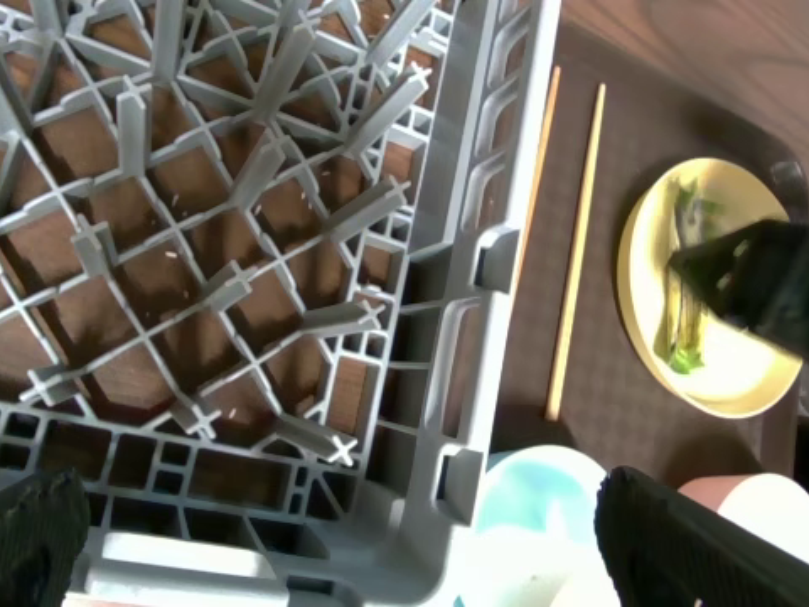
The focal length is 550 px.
Q1. The yellow plate seen at column 737, row 386 within 20 cm of the fingers' ends? Yes or no?
A1. No

